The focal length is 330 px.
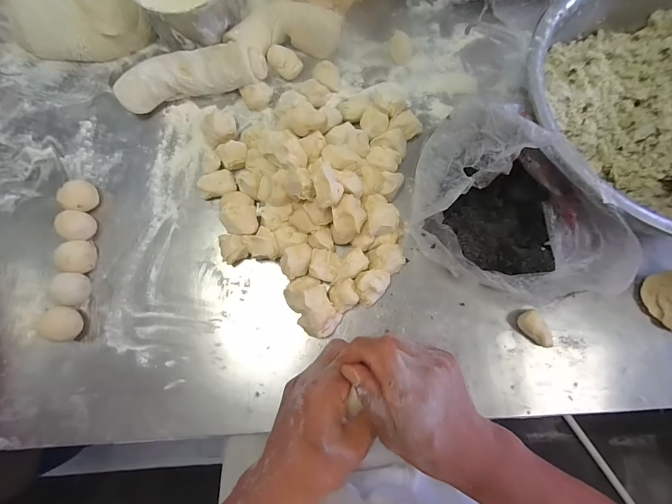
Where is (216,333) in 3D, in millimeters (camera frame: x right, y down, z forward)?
(-161, 110, 443)

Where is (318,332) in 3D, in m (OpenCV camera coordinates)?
(-0.022, 0.102, 0.416)

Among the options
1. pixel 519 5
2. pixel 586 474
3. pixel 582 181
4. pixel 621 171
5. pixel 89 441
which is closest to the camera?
pixel 582 181

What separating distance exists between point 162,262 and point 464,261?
1.349ft

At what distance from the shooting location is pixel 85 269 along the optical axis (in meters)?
0.448

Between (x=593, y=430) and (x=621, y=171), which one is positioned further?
(x=593, y=430)

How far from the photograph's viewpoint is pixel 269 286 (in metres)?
0.459

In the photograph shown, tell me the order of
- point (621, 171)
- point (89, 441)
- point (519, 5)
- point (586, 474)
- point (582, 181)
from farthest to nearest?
point (586, 474) > point (519, 5) > point (621, 171) > point (89, 441) > point (582, 181)

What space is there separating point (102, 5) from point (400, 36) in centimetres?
45.4

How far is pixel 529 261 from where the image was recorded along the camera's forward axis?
427 mm

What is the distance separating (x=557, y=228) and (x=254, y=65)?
47.5 cm

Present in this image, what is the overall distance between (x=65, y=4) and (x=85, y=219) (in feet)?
1.094

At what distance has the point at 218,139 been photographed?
0.483m

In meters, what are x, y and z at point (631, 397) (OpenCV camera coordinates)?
(0.386, 0.191, 0.431)

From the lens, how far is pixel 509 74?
1.754 feet

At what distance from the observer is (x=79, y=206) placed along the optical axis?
0.460m

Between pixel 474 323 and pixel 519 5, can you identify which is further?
pixel 519 5

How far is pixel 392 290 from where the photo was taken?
455 mm

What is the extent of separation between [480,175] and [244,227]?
1.049 ft

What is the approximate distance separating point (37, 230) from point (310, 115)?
423mm

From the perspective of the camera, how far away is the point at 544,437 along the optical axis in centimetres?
123.2

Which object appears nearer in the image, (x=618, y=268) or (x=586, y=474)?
(x=618, y=268)

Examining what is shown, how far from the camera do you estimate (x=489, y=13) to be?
57.3 cm
